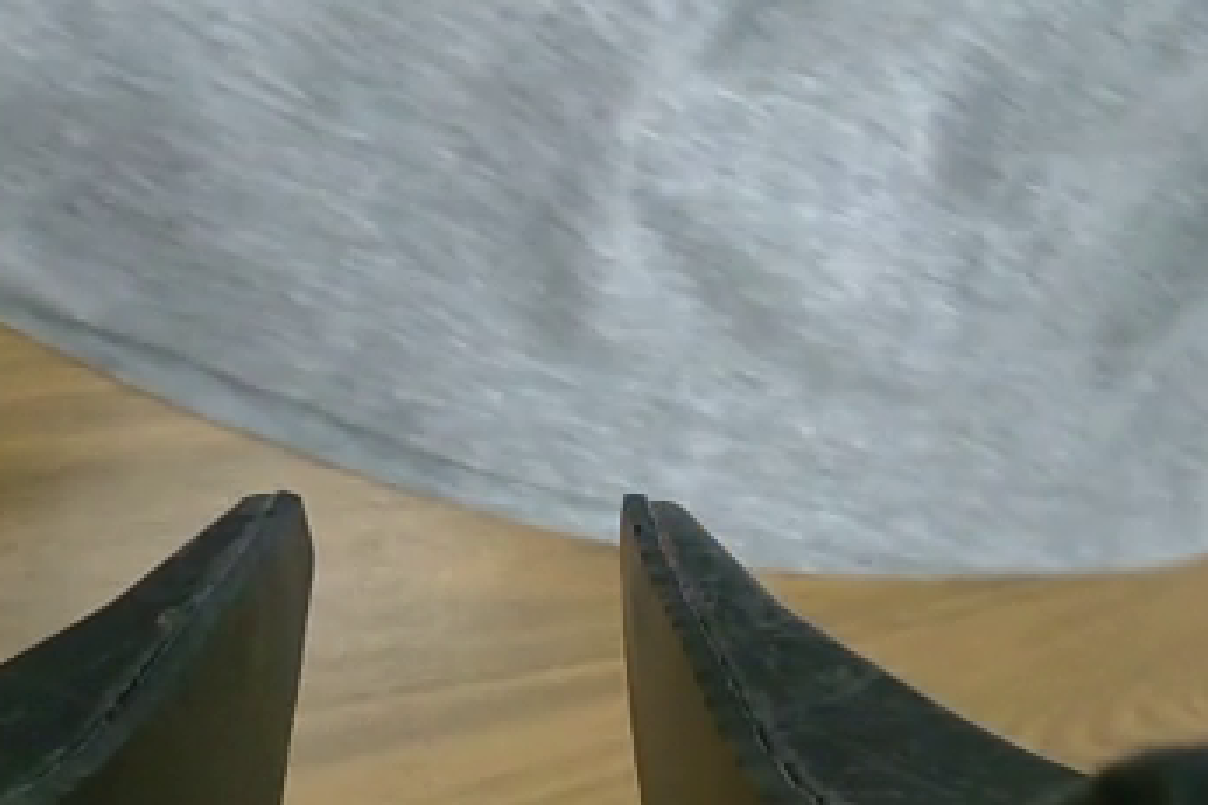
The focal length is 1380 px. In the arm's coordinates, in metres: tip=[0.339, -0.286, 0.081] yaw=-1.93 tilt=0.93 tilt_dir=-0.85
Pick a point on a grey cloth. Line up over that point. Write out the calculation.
Grey cloth: at (768, 22)
Going straight down, the gripper lands at: (250, 449)
Offset right in the image ≈ 0.076 m
Offset up in the image ≈ 0.064 m
Image right, in the arm's axes = (cos(yaw), sin(yaw)) = (cos(-1.93), sin(-1.93)) = (-0.352, -0.936)
Image up, in the arm's axes = (-sin(yaw), cos(yaw)) = (0.936, -0.352)
Move = offset right · image right + offset up · image up = 0.076 · (-0.352, -0.936) + 0.064 · (0.936, -0.352) = (0.033, -0.094) m
New position = tip + move = (0.339, -0.286) + (0.033, -0.094) = (0.372, -0.380) m
Length of the move = √(0.033² + (-0.094)²) = 0.100 m
Lined up before moving (within 0.02 m)? 0.100 ≥ 0.02, so no
